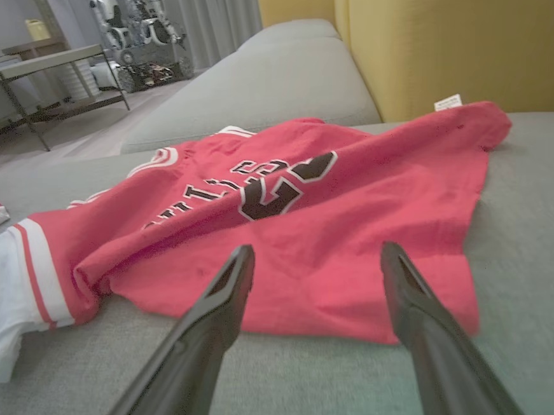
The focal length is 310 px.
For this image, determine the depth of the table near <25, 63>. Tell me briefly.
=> The depth at the table near <25, 63> is 72.8 inches.
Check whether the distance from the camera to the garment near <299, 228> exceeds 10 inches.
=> nope
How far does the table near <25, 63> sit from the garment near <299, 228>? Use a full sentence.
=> A straight line from the garment near <299, 228> to the table near <25, 63> would be 89.6 inches long.
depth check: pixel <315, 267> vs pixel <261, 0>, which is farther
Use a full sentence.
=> Out of pixel <315, 267> and pixel <261, 0>, the one further from the camera is pixel <261, 0>.
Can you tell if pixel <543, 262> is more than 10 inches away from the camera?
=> nope
